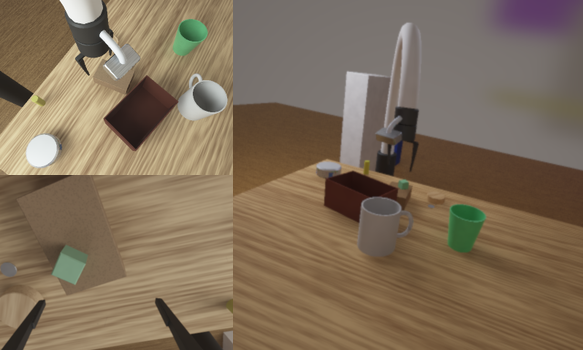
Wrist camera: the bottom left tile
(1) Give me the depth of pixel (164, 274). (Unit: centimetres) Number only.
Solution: 22.4
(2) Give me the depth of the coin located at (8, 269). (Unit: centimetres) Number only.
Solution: 20.2
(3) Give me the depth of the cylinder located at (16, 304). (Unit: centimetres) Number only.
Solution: 20.4
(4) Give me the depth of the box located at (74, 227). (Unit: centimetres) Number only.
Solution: 15.0
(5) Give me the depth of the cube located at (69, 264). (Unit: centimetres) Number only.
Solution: 13.9
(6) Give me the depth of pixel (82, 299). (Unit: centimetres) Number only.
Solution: 23.1
